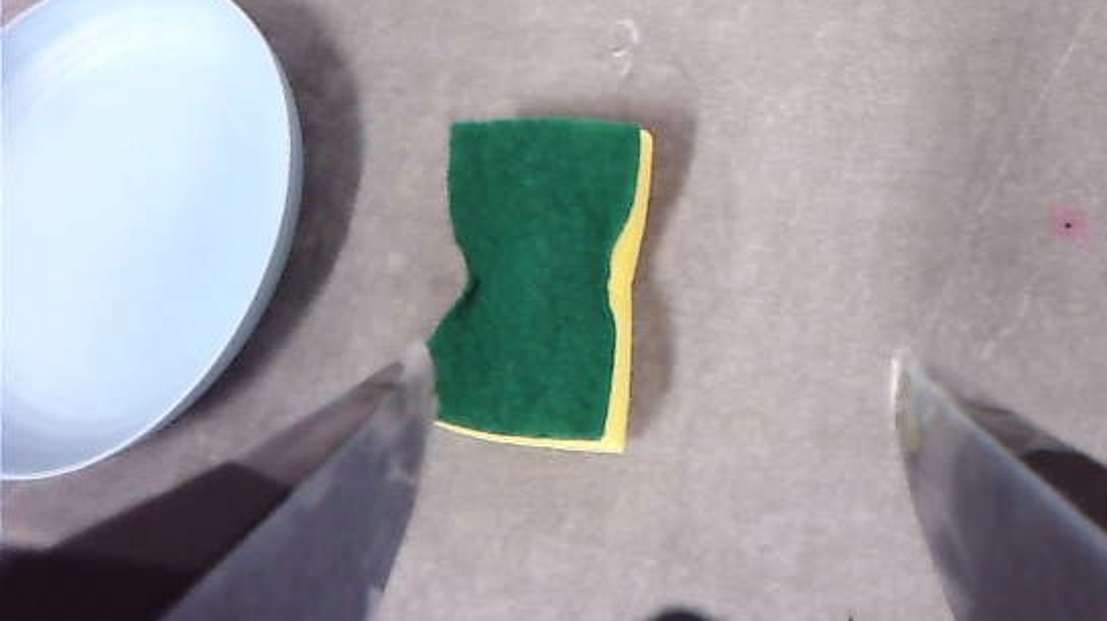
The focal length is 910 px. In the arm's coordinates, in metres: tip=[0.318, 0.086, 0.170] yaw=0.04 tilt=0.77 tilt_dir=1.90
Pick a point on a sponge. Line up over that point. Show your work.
Sponge: at (531, 350)
Going straight down, the gripper lands at: (800, 464)
Error right in the picture ≈ -0.075 m
Error up in the picture ≈ 0.032 m
Picture right, in the arm's axes = (cos(yaw), sin(yaw)) = (cos(0.04), sin(0.04)) = (0.999, 0.040)
Picture up, in the arm's axes = (-sin(yaw), cos(yaw)) = (-0.040, 0.999)
Move = error right · picture right + error up · picture up = -0.075 · (0.999, 0.040) + 0.032 · (-0.040, 0.999) = (-0.076, 0.029) m
Goal = tip + move = (0.318, 0.086) + (-0.076, 0.029) = (0.242, 0.115) m
Length of the move = √((-0.076)² + 0.029²) = 0.081 m
Lined up before moving (within 0.02 m)? 0.081 ≥ 0.02, so no
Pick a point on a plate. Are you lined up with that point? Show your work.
Plate: at (151, 120)
Going straight down, the gripper lands at: (800, 464)
Error right in the picture ≈ -0.258 m
Error up in the picture ≈ 0.139 m
Picture right, in the arm's axes = (cos(yaw), sin(yaw)) = (cos(0.04), sin(0.04)) = (0.999, 0.040)
Picture up, in the arm's axes = (-sin(yaw), cos(yaw)) = (-0.040, 0.999)
Move = error right · picture right + error up · picture up = -0.258 · (0.999, 0.040) + 0.139 · (-0.040, 0.999) = (-0.263, 0.129) m
Goal = tip + move = (0.318, 0.086) + (-0.263, 0.129) = (0.055, 0.215) m
Length of the move = √((-0.263)² + 0.129²) = 0.293 m
Lined up (within 0.02 m)? 0.293 ≥ 0.02, so no
